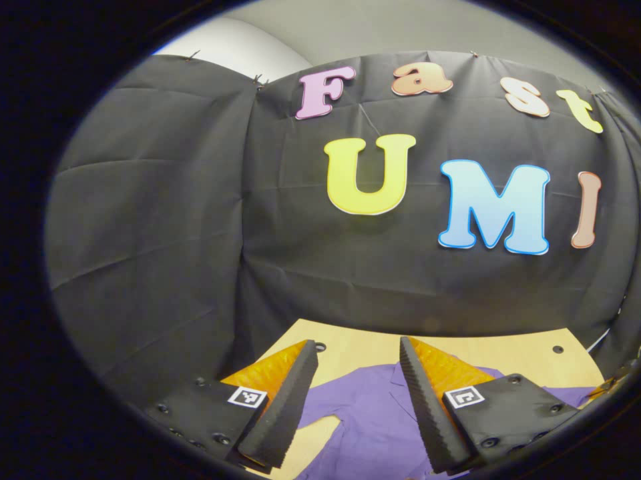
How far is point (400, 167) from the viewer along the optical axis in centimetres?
66.7

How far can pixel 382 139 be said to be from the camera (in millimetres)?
684

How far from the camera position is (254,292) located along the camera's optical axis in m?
1.06

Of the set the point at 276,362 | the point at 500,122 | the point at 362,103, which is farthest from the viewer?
the point at 362,103

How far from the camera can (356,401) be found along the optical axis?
0.38 meters

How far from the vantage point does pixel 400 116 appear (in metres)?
0.65

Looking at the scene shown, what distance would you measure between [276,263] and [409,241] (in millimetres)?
592

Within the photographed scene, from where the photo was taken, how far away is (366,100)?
2.313ft

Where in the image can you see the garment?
(367, 413)

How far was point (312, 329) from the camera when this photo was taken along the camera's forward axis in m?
0.79

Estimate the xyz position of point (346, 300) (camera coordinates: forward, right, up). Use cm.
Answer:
(81.9, 10.0, -27.5)

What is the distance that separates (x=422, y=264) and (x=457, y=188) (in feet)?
1.05

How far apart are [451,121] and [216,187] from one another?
43.18 inches

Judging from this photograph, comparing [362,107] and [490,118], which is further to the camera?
[362,107]

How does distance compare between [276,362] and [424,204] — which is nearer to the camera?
[276,362]

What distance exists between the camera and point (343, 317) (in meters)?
0.84

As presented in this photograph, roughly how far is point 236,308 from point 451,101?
1.51 m

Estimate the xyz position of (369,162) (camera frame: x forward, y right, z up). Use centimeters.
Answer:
(73.8, 17.3, 33.4)
